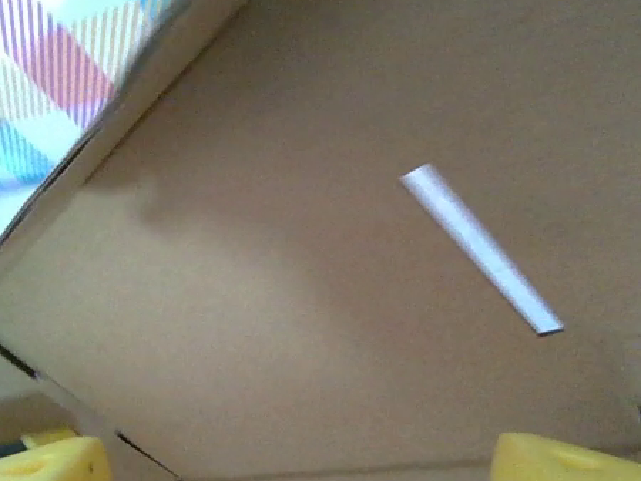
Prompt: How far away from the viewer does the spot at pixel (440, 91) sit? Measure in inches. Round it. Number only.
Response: 4

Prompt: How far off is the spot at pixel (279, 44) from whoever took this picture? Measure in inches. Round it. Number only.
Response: 4

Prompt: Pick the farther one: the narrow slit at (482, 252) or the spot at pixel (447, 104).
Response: narrow slit at (482, 252)

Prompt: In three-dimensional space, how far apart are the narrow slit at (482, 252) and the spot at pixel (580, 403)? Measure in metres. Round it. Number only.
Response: 0.06

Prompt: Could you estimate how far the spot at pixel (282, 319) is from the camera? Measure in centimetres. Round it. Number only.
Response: 18

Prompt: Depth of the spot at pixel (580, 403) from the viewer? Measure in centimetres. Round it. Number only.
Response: 16

